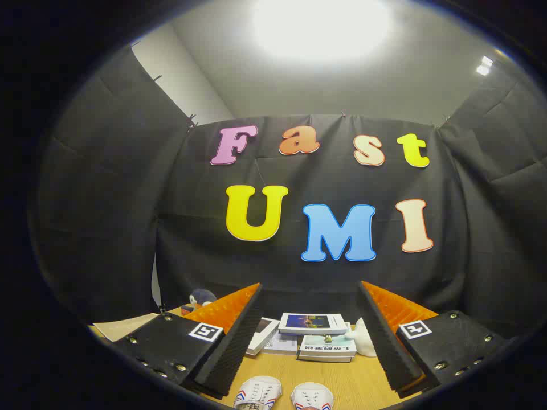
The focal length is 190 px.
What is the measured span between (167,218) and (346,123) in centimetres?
135.1

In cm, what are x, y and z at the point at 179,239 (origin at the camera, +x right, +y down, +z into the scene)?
(-58.2, 22.6, 101.9)

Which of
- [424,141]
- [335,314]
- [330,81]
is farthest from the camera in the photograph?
[330,81]

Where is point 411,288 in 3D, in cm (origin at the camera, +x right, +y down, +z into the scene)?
(64.5, 47.1, 63.7)

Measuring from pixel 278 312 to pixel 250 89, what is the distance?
9.124 ft

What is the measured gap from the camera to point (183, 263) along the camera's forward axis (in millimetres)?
968

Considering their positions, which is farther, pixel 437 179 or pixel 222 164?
pixel 222 164

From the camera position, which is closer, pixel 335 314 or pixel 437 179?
pixel 335 314

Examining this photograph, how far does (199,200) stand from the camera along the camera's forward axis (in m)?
1.077

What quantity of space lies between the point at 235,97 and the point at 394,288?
3.016m

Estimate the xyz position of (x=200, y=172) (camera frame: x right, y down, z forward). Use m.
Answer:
(-0.485, -0.239, 1.146)

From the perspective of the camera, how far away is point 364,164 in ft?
3.042

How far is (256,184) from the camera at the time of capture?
3.426ft

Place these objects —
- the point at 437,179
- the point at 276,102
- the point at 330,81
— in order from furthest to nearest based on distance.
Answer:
the point at 276,102
the point at 330,81
the point at 437,179

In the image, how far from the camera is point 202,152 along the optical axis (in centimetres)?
119.9

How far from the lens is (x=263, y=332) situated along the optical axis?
0.509 meters

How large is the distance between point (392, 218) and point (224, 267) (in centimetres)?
91.6

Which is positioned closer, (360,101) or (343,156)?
(343,156)

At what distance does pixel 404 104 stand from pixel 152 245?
3.040 metres

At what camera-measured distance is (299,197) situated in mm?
964

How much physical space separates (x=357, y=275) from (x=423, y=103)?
2.486m

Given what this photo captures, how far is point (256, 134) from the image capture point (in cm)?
116.9

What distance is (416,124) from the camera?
3.023 ft
